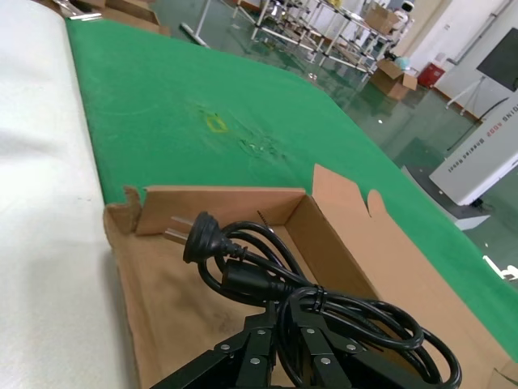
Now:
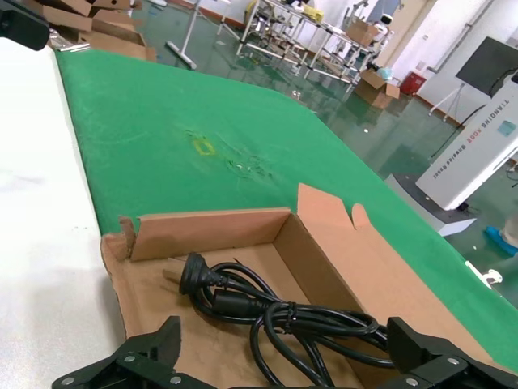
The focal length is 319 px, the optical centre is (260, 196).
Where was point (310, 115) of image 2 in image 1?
[326, 99]
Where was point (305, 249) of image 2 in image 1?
[319, 232]
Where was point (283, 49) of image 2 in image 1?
[299, 34]
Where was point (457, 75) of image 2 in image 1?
[478, 68]
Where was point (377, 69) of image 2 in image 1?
[395, 58]
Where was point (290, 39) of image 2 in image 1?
[307, 24]
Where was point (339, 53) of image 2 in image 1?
[356, 41]
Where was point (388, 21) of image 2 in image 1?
[409, 8]
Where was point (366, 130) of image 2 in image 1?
[380, 121]
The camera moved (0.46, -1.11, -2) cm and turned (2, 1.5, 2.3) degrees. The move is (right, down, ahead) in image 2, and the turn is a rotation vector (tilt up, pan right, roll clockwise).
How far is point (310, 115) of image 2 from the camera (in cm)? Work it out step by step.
In image 1: (326, 99)
Lens distortion: small
Corrected for the turn = (326, 99) rotated by (-2, -1.5, -2.3) degrees = (313, 109)
Disparity in y = 109 - 115 = -6 px, too small to triangulate
Depth by eye ≈ 82.8 cm
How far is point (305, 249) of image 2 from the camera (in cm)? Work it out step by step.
In image 1: (319, 232)
Lens distortion: small
Corrected for the turn = (319, 232) rotated by (-2, -1.5, -2.3) degrees = (312, 241)
Disparity in y = 241 - 249 = -8 px, too small to triangulate
Depth by eye ≈ 35.4 cm
